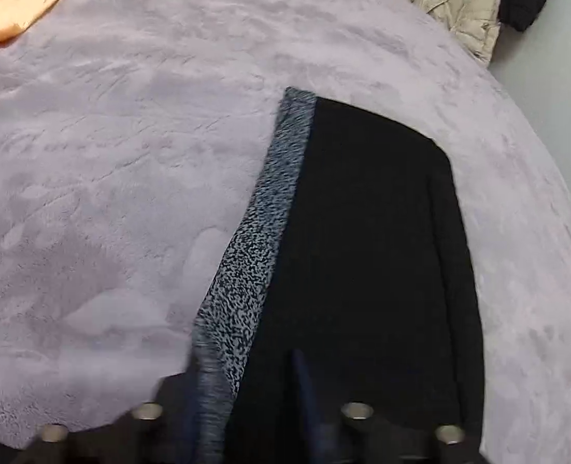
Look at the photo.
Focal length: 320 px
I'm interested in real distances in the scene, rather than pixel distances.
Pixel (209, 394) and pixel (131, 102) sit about 16.7cm from each other.
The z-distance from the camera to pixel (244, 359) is 10.9cm.
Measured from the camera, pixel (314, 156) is 18.0cm away.
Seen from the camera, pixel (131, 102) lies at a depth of 16.7cm.
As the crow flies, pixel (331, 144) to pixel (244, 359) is 13.7cm.
